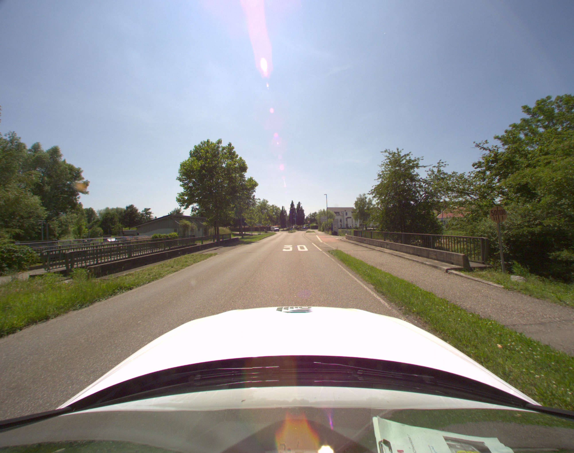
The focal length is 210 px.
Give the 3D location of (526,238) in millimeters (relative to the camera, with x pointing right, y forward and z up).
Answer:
(7723, 7048, -431)

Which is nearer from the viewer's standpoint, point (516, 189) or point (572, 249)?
point (572, 249)

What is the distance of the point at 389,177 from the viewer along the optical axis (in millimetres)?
21124

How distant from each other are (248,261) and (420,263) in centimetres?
696

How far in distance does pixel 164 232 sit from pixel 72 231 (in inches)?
641

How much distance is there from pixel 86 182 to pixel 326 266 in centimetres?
4621

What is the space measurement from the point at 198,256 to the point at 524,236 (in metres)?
13.6

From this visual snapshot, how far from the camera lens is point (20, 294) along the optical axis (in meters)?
4.77

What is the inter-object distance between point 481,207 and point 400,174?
390 inches

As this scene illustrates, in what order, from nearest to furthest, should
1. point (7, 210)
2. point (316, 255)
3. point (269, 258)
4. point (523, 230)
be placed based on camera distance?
point (523, 230)
point (269, 258)
point (316, 255)
point (7, 210)

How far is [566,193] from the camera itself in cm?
630

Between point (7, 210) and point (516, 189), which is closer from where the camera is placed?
point (516, 189)

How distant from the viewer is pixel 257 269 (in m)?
7.57

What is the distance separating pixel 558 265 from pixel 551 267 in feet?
0.47

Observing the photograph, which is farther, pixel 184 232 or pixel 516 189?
pixel 184 232

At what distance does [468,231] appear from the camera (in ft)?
29.8

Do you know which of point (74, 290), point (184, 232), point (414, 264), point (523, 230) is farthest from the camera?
point (184, 232)

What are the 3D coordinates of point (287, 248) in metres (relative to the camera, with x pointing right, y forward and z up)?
(-0.20, 14.82, -1.58)

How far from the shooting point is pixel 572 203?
542 centimetres

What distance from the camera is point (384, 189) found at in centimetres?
1931

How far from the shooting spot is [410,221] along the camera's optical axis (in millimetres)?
22185

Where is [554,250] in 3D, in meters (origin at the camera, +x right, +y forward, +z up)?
(7.07, 5.77, -0.67)

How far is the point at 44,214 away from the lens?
27387 mm
